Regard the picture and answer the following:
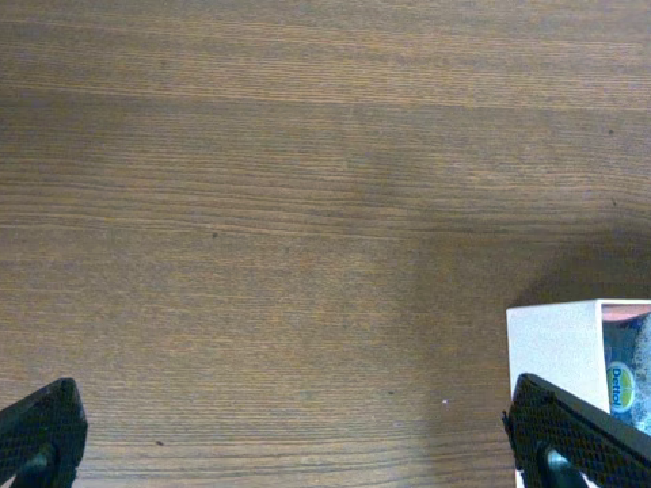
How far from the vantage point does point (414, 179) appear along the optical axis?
329mm

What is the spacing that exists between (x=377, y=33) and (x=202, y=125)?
15.8 centimetres

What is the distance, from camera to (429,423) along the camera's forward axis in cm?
29.3

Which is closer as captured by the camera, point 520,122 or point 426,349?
point 426,349

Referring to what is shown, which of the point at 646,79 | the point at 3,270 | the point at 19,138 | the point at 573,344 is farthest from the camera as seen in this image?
the point at 646,79

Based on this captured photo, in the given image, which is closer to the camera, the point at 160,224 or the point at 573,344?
the point at 573,344

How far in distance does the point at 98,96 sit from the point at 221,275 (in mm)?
170

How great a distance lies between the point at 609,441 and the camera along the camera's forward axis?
6.8cm

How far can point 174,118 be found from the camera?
326 mm

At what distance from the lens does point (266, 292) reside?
0.304 metres

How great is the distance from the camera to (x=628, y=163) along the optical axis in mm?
345

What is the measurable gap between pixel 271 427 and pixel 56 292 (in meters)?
0.174

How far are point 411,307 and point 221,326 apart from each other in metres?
0.131

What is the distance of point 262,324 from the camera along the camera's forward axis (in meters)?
0.299

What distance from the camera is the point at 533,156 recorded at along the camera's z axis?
340 mm

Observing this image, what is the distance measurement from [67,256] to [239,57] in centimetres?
19.7

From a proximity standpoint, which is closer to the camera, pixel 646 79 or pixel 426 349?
pixel 426 349

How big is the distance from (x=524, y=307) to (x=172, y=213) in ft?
0.843

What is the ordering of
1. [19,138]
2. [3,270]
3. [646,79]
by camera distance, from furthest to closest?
[646,79], [19,138], [3,270]

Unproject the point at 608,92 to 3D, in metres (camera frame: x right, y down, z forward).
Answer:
(0.222, -0.119, 0.357)

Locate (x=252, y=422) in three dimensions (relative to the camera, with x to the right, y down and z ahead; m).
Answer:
(-0.048, 0.117, 0.285)

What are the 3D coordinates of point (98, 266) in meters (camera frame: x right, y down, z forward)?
(-0.159, 0.016, 0.299)

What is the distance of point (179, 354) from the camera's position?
0.291 meters
